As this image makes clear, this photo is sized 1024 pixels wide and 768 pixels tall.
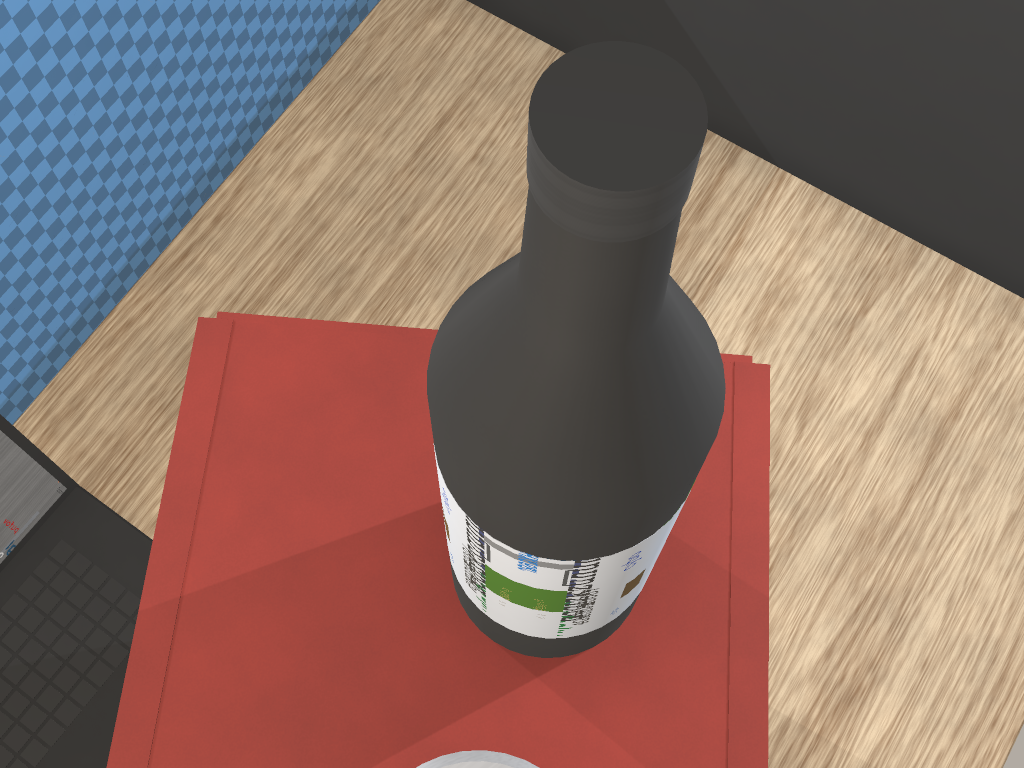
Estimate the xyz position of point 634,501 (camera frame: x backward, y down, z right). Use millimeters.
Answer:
(-294, 28, 29)

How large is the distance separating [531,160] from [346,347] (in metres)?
0.32

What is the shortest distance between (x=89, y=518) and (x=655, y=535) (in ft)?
2.69

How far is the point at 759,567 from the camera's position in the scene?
18.97 inches

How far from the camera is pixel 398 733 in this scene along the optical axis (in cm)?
45.6

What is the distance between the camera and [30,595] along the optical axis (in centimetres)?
102.0

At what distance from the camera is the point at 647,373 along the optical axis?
267 millimetres

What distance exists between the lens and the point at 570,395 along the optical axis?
0.27 m

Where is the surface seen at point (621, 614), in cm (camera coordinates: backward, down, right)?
(-43.9, 8.3, 3.9)

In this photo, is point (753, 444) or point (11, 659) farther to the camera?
point (11, 659)

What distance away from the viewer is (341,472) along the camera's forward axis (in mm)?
495

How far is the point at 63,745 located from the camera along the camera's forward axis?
3.200ft

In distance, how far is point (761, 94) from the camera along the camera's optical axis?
1130 mm

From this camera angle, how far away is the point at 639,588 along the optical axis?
0.42m

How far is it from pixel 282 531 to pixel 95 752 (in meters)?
0.59

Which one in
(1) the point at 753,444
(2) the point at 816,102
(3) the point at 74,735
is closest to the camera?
(1) the point at 753,444

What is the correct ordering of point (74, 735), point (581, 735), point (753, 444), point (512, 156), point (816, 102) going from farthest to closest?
point (512, 156) > point (816, 102) > point (74, 735) > point (753, 444) > point (581, 735)

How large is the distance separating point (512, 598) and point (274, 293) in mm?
806

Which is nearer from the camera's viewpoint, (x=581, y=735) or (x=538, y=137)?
(x=538, y=137)

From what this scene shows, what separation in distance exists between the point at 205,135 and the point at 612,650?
2.960 feet

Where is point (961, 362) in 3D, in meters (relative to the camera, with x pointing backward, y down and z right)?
(-1.126, -0.020, 0.415)

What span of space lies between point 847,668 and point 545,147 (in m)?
0.91

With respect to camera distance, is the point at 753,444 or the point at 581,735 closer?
the point at 581,735
